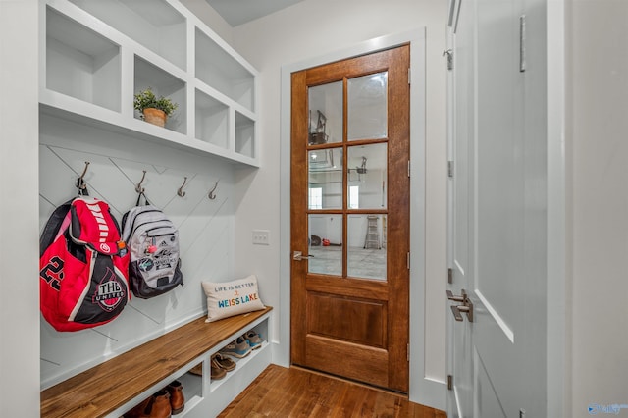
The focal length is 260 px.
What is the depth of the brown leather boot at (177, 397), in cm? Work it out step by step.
Edges: (173, 381), (179, 413)
Real span ~ 16.5 cm
Span in pixels = sqrt((179 - 173)**2 + (413 - 381)**2) = 33 px
Depth = focal length * real span / span in pixels = 260 * 16.5 / 33 = 130.0 cm
